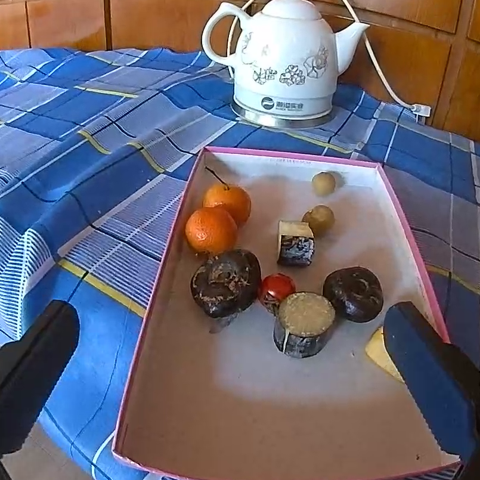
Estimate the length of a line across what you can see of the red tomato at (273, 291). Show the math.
Physical size ≈ 2.5 cm
Edges: (262, 305), (287, 276)
Apparent size = √((287 − 262)² + (305 − 276)²) = 38 px
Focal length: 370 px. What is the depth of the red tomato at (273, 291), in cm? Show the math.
Depth = focal length × physical size ÷ apparent size = 370 × 2.5 ÷ 38 = 24.3 cm
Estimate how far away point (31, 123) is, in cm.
49.0
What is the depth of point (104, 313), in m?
0.237
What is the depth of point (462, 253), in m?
0.302
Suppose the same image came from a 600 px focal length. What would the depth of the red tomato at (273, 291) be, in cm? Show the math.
Depth = focal length × physical size ÷ apparent size = 600 × 2.5 ÷ 38 = 39.5 cm
